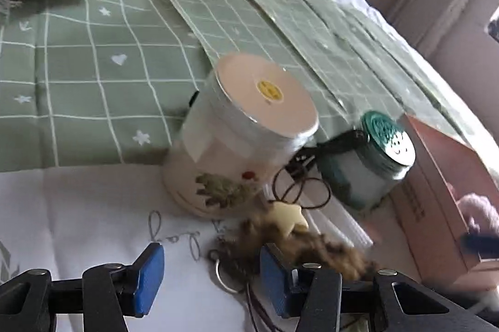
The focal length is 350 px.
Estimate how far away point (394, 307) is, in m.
0.068
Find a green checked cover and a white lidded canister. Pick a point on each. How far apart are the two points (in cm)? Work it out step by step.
Green checked cover: pixel (26, 71), depth ≈ 26.3 cm
White lidded canister: pixel (242, 136), depth ≈ 19.1 cm
Gap across the image ≈ 19.1 cm
Depth gap = 26.3 - 19.1 = 7.2 cm
Total distance = sqrt(gap across the image^2 + depth gap^2) = sqrt(19.1^2 + 7.2^2) = 20.4 cm
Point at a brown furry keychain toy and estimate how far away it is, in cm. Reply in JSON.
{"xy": [321, 251], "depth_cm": 21.5}
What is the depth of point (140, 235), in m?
0.216
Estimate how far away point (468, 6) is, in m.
1.353
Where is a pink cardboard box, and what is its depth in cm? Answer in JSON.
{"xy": [440, 196], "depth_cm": 28.4}
